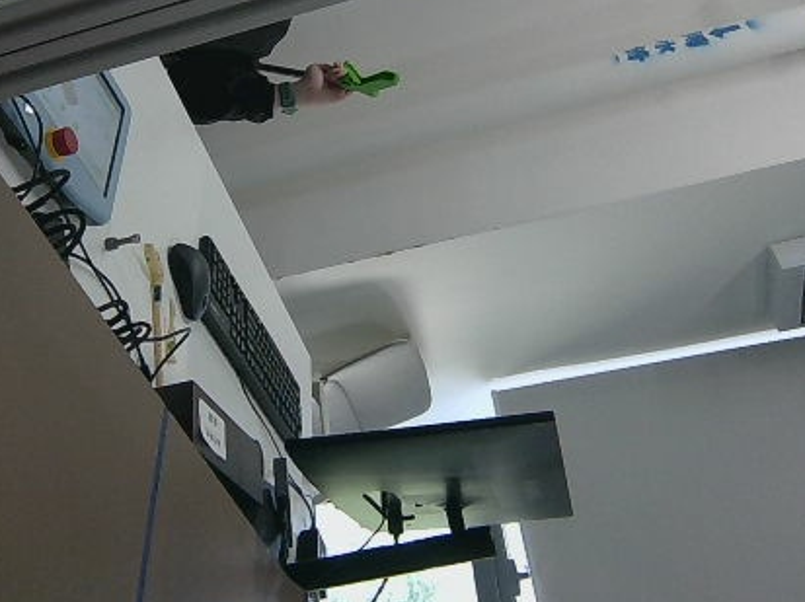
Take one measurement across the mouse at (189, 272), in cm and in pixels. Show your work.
Actual size ~ 10.1 cm
Edge pixels: (180, 245), (203, 313)
Apparent size = sqrt((203 - 180)**2 + (313 - 245)**2) = 72 px
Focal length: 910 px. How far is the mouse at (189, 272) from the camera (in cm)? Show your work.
Depth = focal length * actual size / apparent size = 910 * 10.1 / 72 = 127.7 cm
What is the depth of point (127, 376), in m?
0.79
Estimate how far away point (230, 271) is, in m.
1.49
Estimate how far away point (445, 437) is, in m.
1.04
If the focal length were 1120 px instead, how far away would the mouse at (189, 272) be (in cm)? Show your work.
Depth = focal length * actual size / apparent size = 1120 * 10.1 / 72 = 157.1 cm
